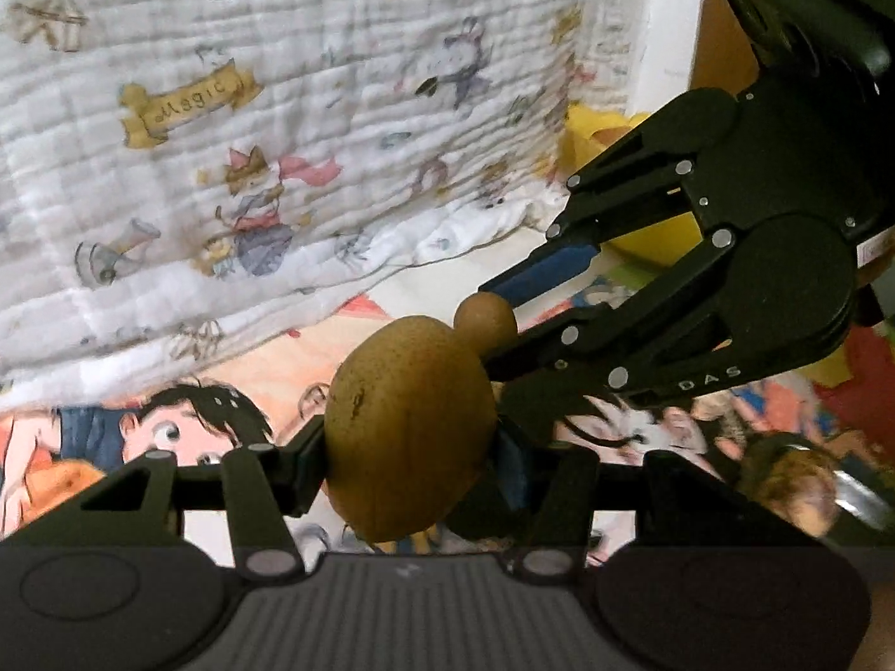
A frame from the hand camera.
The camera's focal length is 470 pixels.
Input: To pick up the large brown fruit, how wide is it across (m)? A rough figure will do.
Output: 0.06 m.
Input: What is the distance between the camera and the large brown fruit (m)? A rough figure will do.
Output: 0.13 m.
